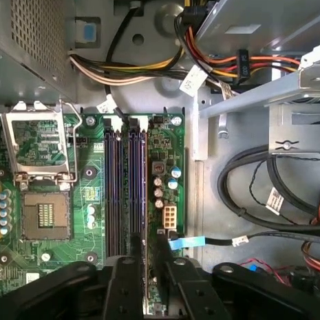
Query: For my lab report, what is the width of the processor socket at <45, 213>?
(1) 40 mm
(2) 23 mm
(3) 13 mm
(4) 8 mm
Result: (1) 40 mm
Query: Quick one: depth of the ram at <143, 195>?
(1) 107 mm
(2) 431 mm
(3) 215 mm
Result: (3) 215 mm
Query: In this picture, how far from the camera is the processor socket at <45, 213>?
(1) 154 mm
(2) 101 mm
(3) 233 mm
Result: (3) 233 mm
